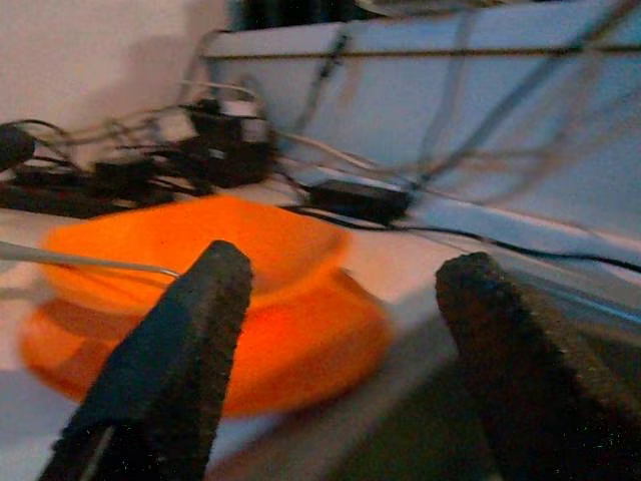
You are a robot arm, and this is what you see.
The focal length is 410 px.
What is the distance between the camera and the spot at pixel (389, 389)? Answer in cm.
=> 23.5 centimetres.
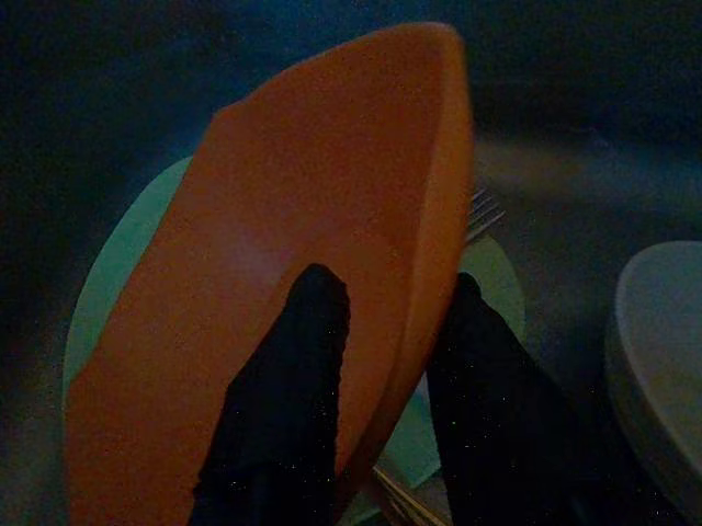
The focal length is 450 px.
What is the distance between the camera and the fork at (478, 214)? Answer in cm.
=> 25.9 centimetres.
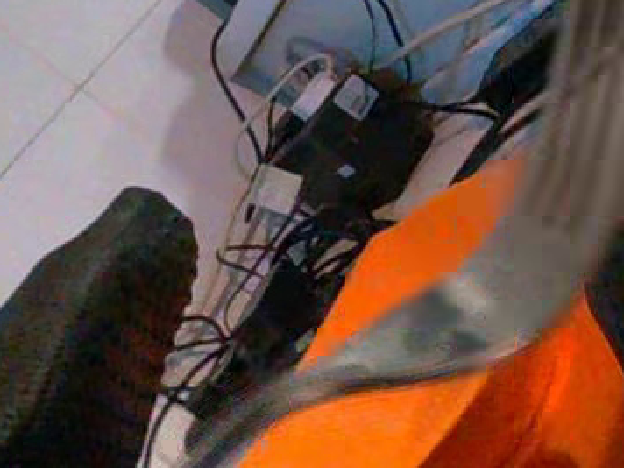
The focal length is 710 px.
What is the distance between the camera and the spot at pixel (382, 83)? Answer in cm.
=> 67.7 centimetres.
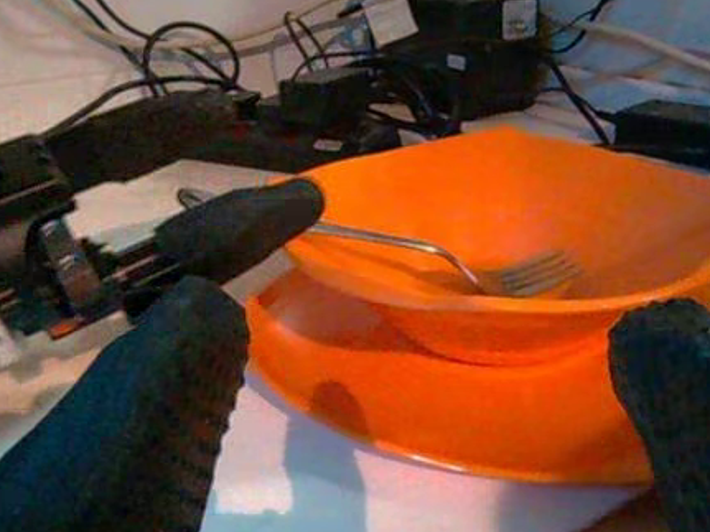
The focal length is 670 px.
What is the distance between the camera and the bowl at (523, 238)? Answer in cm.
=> 33.4 centimetres.
